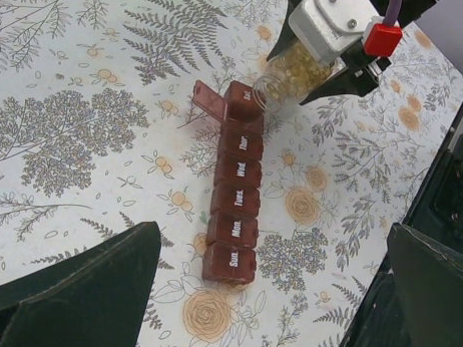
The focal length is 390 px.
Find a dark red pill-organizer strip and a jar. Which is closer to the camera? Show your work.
Dark red pill-organizer strip: pixel (233, 230), depth ≈ 32.4 cm
Jar: pixel (293, 74), depth ≈ 36.1 cm
Depths: 32.4 < 36.1
Closer to the camera: dark red pill-organizer strip
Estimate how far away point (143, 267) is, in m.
0.133
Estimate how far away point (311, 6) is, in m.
0.245
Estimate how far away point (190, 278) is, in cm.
31.4
